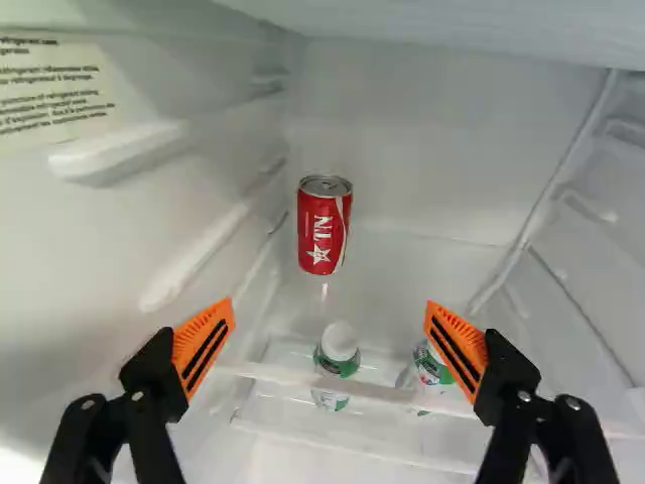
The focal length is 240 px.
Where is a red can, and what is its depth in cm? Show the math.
Pixel: (325, 237)
Opposite edges: (324, 175), (324, 274)
Span in the image = 274 − 175 = 99 px
Physical span ≈ 11.0 cm
Distance = focal length × physical span / span in the image = 240 × 11.0 / 99 = 26.7 cm
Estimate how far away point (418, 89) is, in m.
0.29
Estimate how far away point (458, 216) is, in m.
0.36
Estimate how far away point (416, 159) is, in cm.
33.1
